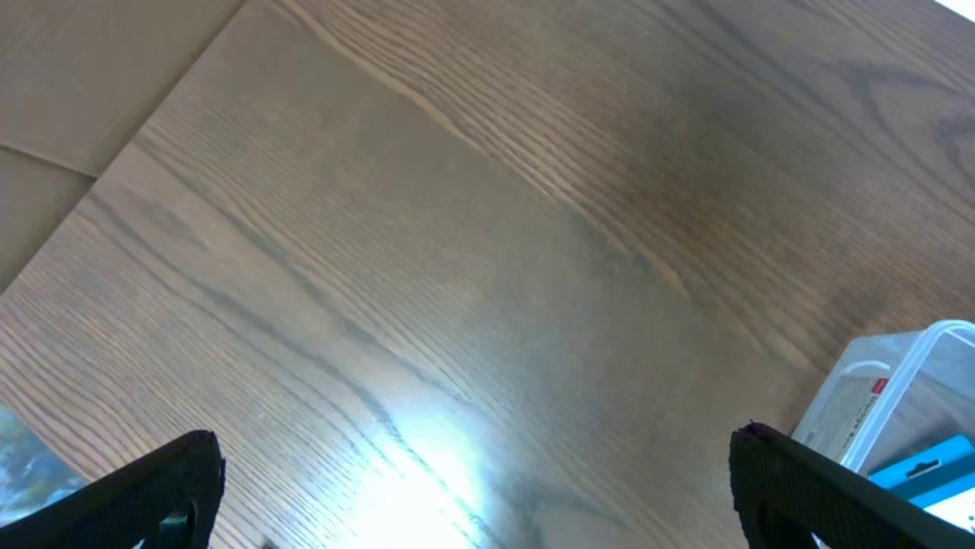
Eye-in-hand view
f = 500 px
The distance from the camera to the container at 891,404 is 31 centimeters.
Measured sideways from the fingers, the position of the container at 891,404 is 25 centimeters right.
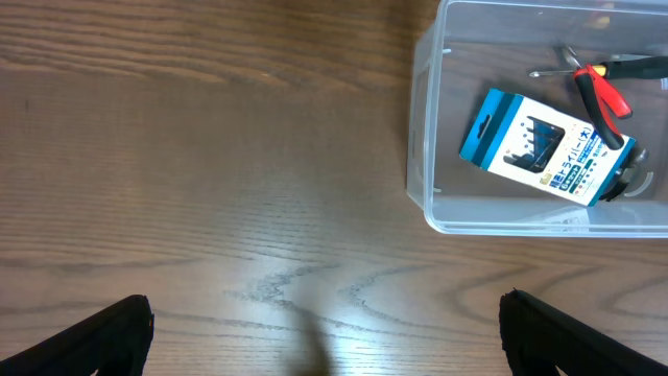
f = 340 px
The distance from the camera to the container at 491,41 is 35 centimeters.
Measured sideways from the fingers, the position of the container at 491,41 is 16 centimeters right.
